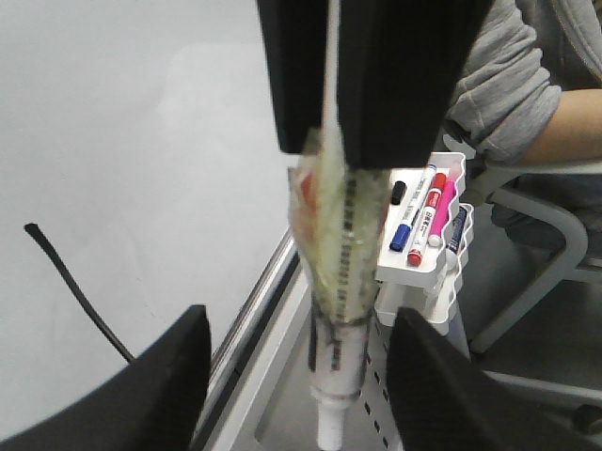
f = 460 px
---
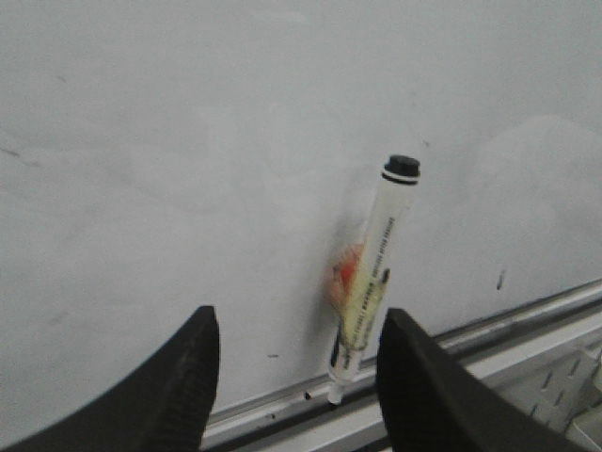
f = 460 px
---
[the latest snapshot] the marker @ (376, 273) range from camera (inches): 8.1
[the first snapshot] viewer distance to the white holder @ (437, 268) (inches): 18.8
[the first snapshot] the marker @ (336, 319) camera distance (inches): 4.2
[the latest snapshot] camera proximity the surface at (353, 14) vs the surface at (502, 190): surface at (353, 14)
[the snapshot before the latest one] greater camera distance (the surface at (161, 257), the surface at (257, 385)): surface at (257, 385)
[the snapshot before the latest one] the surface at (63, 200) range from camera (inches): 8.2
